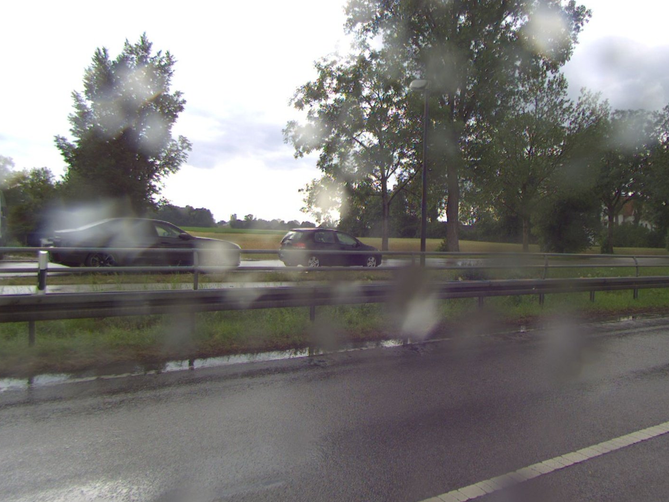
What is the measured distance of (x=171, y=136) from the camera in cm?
3075

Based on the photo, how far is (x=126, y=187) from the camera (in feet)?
99.1

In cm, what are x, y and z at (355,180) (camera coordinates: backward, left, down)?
(-2487, -111, -358)

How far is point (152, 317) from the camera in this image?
8.13 m

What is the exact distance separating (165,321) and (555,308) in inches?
313

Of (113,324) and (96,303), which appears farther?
(113,324)

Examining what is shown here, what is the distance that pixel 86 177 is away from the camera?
94.7 feet

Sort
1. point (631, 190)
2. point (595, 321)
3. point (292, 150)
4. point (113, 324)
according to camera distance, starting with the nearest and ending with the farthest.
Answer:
point (113, 324)
point (595, 321)
point (292, 150)
point (631, 190)

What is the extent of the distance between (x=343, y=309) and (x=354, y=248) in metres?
1.28

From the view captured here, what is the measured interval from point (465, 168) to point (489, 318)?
66.5 feet

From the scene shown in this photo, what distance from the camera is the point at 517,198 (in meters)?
35.6

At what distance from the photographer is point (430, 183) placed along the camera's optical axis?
33.0 meters

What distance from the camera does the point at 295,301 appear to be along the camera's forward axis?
7.48m

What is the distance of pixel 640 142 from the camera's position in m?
43.0

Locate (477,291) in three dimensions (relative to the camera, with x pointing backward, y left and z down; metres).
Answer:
(-9.42, -2.88, 0.78)

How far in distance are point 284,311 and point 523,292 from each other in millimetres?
6771

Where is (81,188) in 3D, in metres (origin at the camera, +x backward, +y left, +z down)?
(-37.05, 19.79, -4.71)

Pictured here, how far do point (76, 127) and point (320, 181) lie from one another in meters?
15.1

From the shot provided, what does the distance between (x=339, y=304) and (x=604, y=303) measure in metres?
6.33

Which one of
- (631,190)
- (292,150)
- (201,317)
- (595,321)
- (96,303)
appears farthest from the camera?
(631,190)

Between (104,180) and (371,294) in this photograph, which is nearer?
(371,294)

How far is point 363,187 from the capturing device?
2822 cm
